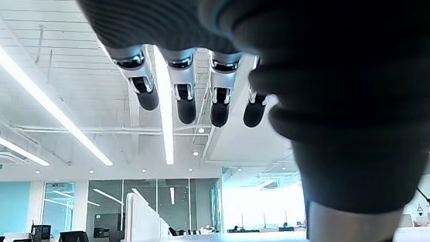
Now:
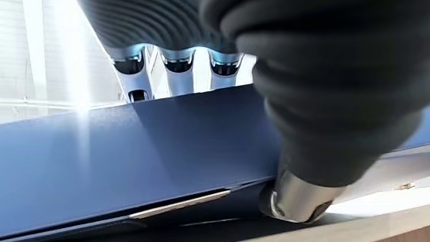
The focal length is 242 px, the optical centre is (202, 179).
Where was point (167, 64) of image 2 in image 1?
on the gripper
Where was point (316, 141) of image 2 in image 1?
on the gripper
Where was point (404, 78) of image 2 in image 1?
on the gripper
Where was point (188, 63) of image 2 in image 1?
on the gripper
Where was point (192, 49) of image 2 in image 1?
on the gripper
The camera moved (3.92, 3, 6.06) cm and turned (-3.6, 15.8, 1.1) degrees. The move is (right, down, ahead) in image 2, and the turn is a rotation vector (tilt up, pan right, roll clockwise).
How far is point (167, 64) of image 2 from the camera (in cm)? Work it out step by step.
Same point in image 1: it moves with the camera, so can't triangulate
Depth ≈ 10.8 cm
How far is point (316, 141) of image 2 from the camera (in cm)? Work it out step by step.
Same point in image 1: it moves with the camera, so can't triangulate
Depth ≈ 6.8 cm
